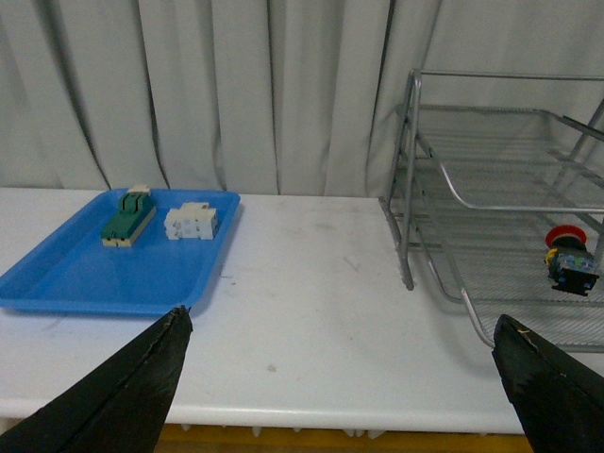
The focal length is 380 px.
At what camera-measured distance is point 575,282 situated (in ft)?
1.204

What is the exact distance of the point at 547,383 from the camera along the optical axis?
79mm

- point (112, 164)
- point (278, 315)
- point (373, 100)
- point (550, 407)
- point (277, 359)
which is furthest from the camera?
point (112, 164)

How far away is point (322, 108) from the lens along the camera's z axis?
0.650 meters

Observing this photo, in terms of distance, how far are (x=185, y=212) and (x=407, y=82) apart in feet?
1.346

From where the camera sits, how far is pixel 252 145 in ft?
2.243

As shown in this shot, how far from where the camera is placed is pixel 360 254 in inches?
23.08

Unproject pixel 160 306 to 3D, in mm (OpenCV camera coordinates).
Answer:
(-161, 85, 430)

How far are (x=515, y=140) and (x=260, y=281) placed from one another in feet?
1.705

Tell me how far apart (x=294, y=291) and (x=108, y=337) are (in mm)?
232

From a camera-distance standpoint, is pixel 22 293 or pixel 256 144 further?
pixel 256 144

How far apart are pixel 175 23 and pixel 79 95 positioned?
0.223m

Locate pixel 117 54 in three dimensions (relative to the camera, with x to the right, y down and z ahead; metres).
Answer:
(-0.298, -0.288, 0.605)

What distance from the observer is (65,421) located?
0.203ft

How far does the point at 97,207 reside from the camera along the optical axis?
2.140ft

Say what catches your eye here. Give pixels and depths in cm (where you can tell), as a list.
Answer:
- white blocky component (191, 222): 58.8 cm
- rack (472, 202)
- green terminal block (128, 217): 60.9 cm

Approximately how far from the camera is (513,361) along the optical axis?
0.293ft

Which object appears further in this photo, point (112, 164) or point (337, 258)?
point (112, 164)
